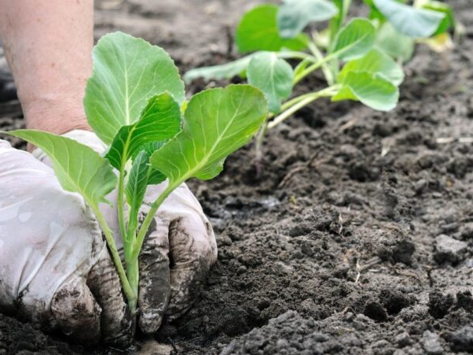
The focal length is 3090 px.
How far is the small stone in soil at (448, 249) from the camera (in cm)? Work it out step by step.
Opposite edges: (433, 248), (467, 248)
Physical size: about 2.1 cm
Size in the image = 467 - 433 = 34 px
Distance from the camera = focal length * physical size / size in the image = 3090 * 2.1 / 34 = 190.9 cm
